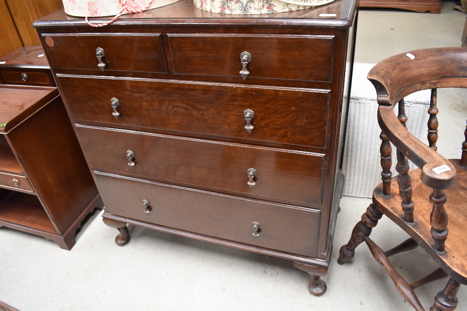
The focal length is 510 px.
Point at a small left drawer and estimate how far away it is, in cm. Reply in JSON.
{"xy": [106, 52], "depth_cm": 162.1}
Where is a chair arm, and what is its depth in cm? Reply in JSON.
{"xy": [416, 150], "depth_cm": 135.6}
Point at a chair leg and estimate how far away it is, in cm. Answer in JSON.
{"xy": [359, 233], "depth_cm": 180.8}
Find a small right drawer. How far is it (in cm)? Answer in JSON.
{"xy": [260, 57], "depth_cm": 145.0}
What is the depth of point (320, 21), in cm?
135.1
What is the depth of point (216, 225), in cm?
190.2
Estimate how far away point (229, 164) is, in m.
1.697
